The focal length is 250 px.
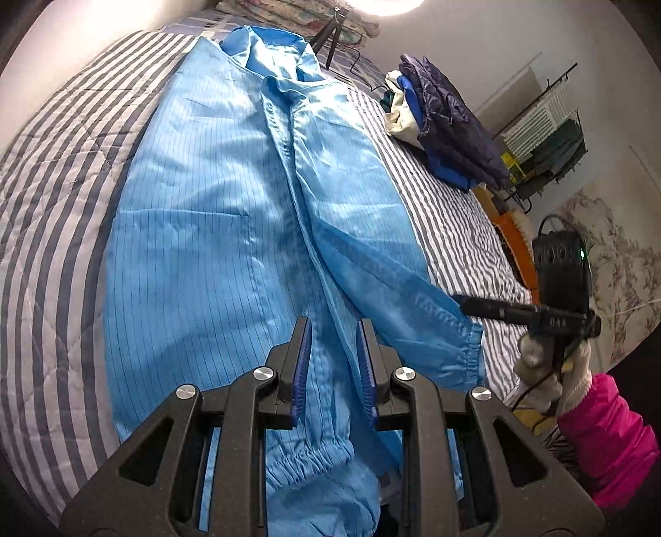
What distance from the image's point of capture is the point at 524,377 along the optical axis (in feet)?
0.742

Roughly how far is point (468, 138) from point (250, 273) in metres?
0.465

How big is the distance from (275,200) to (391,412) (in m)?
0.180

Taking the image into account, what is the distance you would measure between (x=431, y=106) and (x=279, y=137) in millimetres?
342

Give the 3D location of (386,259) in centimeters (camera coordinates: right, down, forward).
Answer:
(4.5, -0.3, 19.9)

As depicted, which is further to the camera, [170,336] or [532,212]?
[532,212]

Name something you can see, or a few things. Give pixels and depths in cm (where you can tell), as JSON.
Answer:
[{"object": "dark navy puffer jacket", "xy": [450, 123], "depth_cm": 37.7}, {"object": "tripod", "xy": [333, 53]}, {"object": "metal rack", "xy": [561, 78]}, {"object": "large light-blue pinstriped garment", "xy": [215, 215], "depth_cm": 16.3}, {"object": "striped bed", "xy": [54, 174]}, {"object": "elastic cuff", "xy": [471, 351]}]

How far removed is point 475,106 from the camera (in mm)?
1668

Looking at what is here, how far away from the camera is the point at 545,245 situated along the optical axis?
20.6 centimetres

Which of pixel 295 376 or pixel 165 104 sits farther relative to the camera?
pixel 165 104

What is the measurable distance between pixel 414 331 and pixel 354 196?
0.154 meters

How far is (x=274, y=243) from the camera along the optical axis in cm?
18.6

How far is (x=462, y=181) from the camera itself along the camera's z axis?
0.495 m

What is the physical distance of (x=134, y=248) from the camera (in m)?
0.115

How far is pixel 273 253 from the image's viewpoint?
0.599ft

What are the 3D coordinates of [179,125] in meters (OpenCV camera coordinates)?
(-0.138, -0.127, 0.177)

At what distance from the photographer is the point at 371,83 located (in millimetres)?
753

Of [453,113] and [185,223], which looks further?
[453,113]
